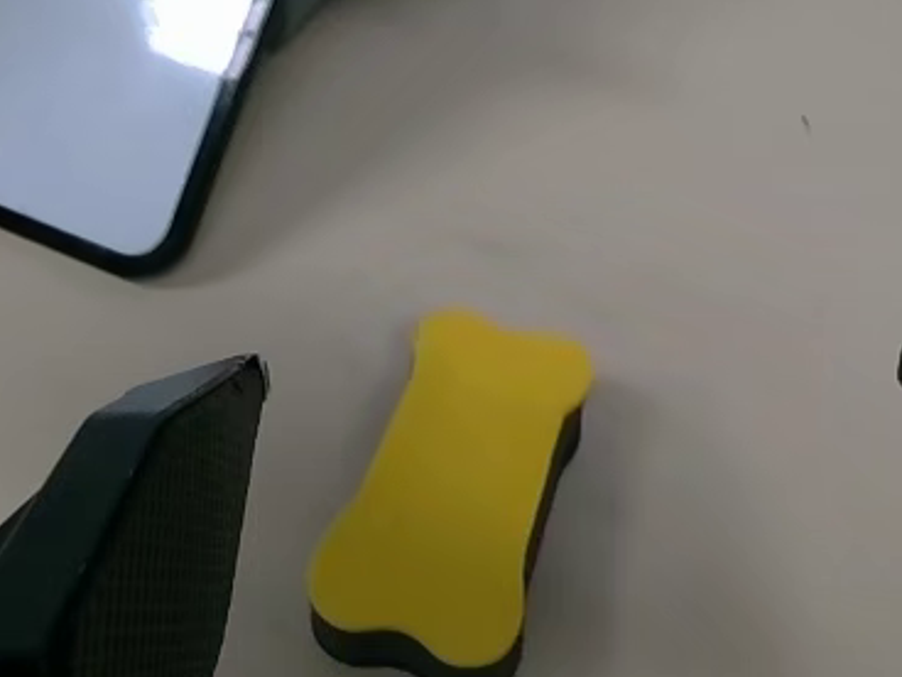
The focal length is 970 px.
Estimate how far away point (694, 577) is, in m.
0.18
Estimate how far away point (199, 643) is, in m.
0.08
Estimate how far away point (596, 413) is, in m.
0.20
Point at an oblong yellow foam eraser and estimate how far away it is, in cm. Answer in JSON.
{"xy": [454, 499], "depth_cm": 16.9}
